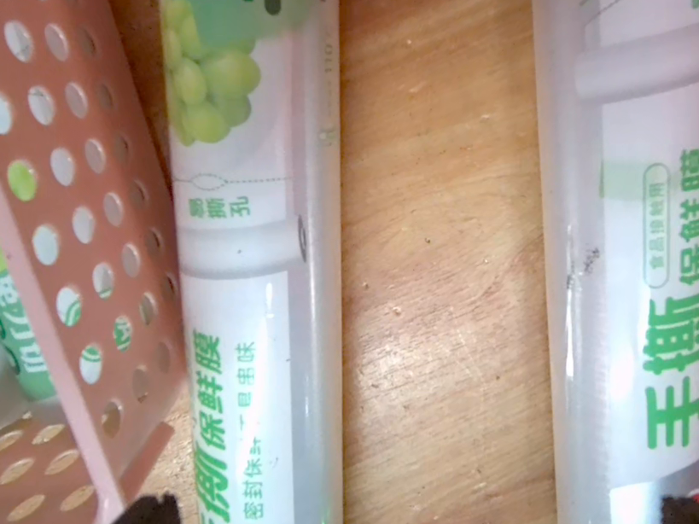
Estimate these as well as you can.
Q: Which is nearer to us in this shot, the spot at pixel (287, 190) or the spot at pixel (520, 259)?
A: the spot at pixel (287, 190)
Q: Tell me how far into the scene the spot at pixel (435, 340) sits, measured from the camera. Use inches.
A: 8.5 in
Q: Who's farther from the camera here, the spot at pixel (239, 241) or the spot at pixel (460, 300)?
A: the spot at pixel (460, 300)
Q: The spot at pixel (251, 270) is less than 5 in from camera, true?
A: no
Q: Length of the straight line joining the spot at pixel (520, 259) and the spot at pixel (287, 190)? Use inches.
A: 3.5 in
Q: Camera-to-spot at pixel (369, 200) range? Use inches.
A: 7.9 in
